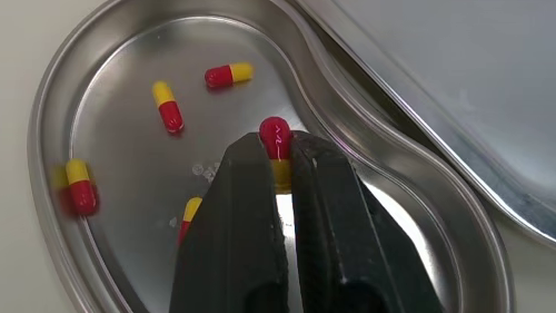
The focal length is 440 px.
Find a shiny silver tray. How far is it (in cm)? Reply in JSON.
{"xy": [177, 26], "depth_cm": 19.1}
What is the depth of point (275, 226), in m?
0.066
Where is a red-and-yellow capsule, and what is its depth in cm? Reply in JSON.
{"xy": [83, 193], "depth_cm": 15.5}
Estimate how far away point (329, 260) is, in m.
0.061
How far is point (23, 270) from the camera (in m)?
0.148
